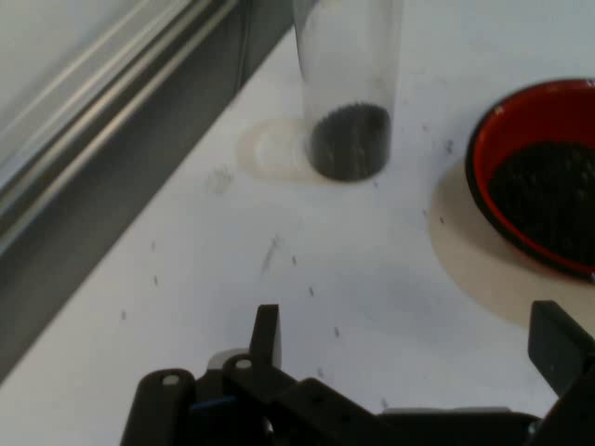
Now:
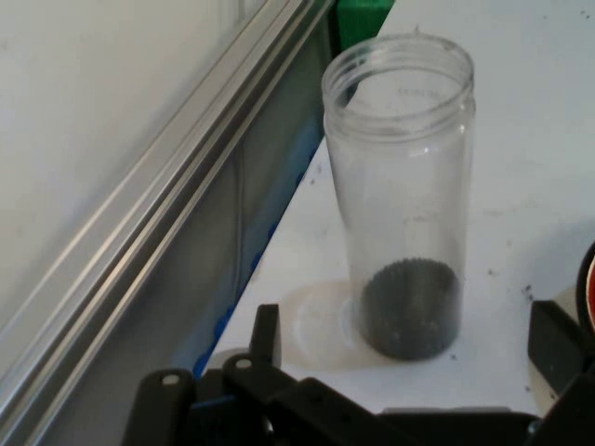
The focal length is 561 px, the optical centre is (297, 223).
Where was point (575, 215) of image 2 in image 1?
[507, 92]
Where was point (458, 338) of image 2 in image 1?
[384, 171]
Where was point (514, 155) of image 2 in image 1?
[474, 37]
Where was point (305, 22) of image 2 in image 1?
out of view
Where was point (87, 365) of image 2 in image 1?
[84, 162]
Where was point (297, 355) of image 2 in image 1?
[255, 167]
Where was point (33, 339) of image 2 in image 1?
[41, 129]
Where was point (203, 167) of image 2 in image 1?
[204, 13]
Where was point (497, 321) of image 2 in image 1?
[418, 162]
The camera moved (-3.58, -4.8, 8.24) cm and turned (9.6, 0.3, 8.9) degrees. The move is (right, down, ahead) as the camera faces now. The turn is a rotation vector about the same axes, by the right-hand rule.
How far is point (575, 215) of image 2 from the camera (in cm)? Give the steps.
Same point in image 1: (507, 92)
Lens distortion: small
Without the rotation = (507, 92) rotated by (-9.6, -0.3, -8.9) degrees = (483, 159)
Shift in x = 483 - 575 = -92 px
Pixels from centre = 483 - 297 = 186 px
Depth = (focal length × move right - pixels from centre × move ahead) / shift = (561 × (-3.58) - 186 × 8.24) / (-92) = (-2008.38 - 1532.64) / (-92) = -3541.02 / (-92) = 38.5 cm
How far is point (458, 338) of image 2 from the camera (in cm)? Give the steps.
Same point in image 1: (384, 171)
Lens distortion: small
Without the rotation = (384, 171) rotated by (-9.6, -0.3, -8.9) degrees = (379, 252)
Shift in y = 252 - 338 = -86 px
Pixels from centre = 252 - 223 = 29 px
Depth = (focal length × move down - pixels from centre × move ahead) / shift = (561 × (-4.8) - 29 × 8.24) / (-86) = (-2692.8 - 238.96) / (-86) = -2931.76 / (-86) = 34.1 cm
